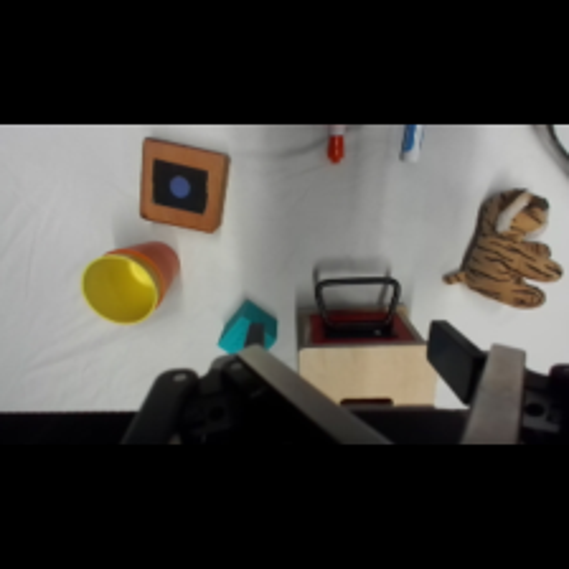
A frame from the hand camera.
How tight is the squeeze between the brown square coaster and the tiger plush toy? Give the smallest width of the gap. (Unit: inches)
Roughly 11.8 in.
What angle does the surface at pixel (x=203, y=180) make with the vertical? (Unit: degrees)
Roughly 90°.
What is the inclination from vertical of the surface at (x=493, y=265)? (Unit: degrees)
Roughly 46°.
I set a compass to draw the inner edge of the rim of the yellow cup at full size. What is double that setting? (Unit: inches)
Roughly 3.0 in.
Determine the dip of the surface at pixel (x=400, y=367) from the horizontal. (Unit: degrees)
Roughly 3°.
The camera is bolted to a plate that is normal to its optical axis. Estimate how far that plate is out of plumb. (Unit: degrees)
Roughly 70°.
